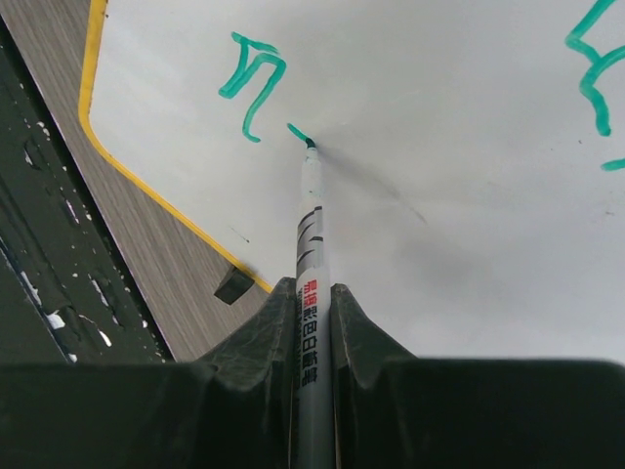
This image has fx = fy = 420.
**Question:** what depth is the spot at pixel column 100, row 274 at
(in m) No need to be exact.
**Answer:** Approximately 0.29 m

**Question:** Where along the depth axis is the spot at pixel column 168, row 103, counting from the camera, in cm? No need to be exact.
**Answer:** Approximately 20 cm

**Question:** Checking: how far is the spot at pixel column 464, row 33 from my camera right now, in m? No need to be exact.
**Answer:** Approximately 0.12 m

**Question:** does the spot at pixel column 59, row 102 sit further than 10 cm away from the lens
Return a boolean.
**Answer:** True

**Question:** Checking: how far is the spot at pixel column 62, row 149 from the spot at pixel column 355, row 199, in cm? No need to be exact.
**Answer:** Approximately 20 cm

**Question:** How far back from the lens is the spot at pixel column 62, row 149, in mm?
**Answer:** Approximately 267 mm

